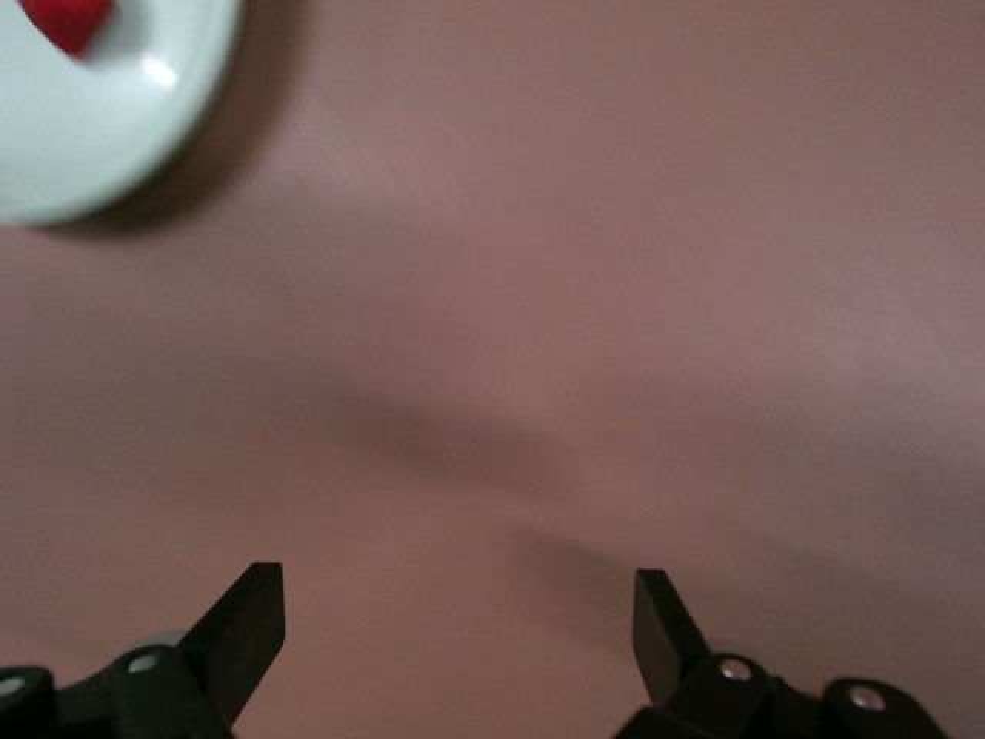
1. If the gripper and the red strawberry seen at (x=70, y=30) were listed in the camera's left-to-right order, would the red strawberry seen at (x=70, y=30) come first?
Yes.
2. If this image were rotated 180 degrees, which side of the red strawberry seen at (x=70, y=30) would the gripper be on, left or right?
Left.
